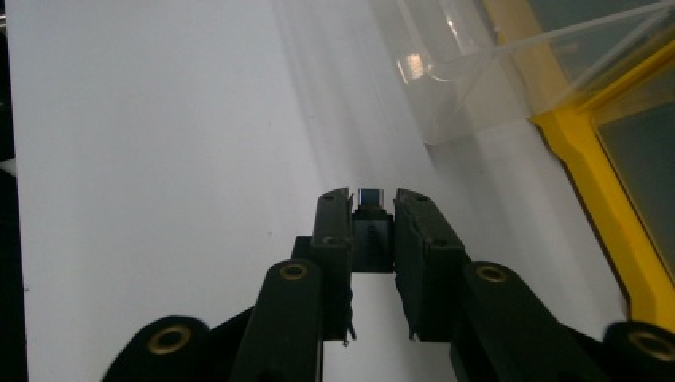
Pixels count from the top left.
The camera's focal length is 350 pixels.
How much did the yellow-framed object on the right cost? I can't tell its price from the photo.
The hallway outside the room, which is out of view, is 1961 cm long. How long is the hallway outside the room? 1961 cm
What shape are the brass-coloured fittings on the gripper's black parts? Round, like rings
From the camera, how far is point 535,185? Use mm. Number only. 201
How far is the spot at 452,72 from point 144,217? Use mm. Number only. 175
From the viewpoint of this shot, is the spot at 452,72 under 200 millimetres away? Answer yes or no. Yes.
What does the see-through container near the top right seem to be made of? Clear plastic
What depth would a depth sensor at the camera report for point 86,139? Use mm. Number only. 204
